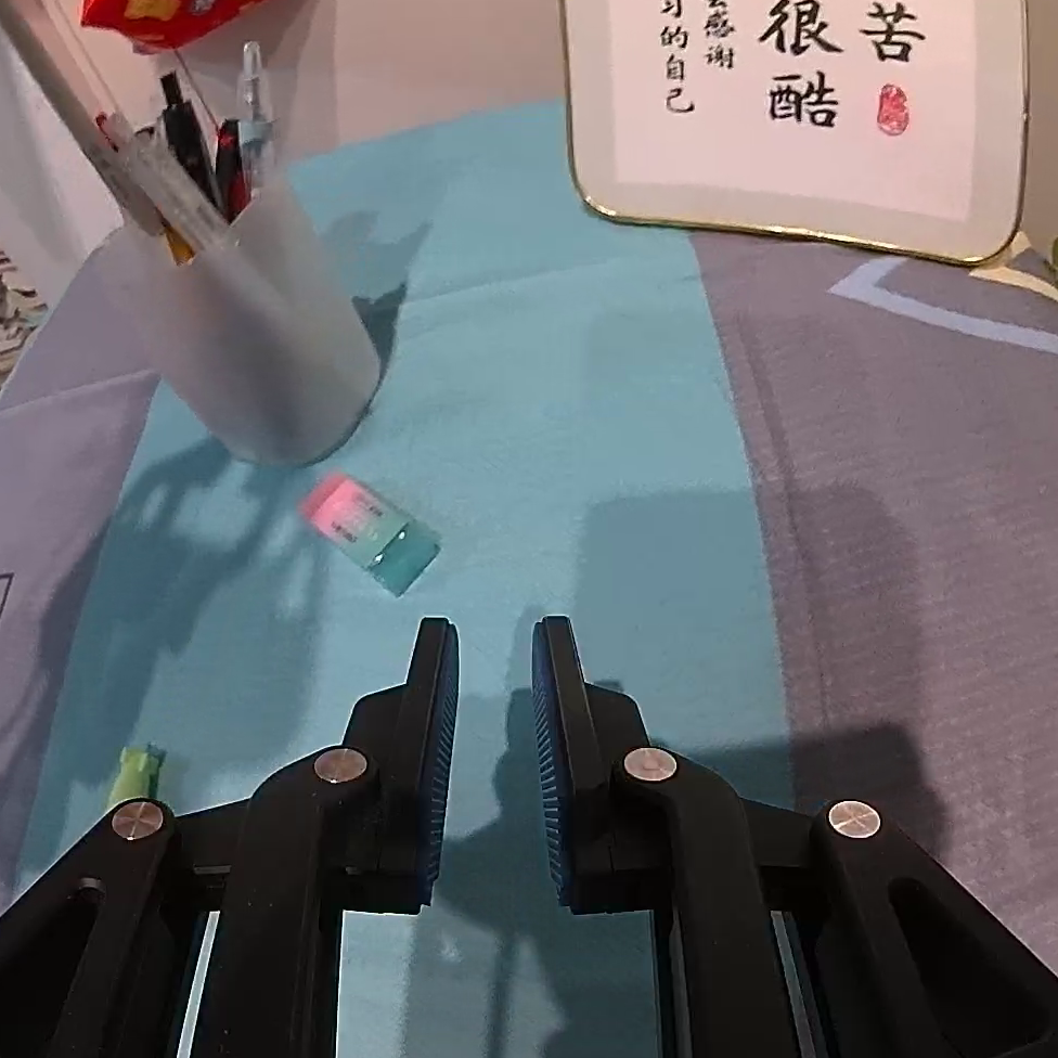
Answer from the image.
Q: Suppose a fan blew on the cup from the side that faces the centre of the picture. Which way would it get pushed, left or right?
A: Left.
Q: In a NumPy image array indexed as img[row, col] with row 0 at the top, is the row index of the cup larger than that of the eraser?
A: No.
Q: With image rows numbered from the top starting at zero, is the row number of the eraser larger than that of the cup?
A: Yes.
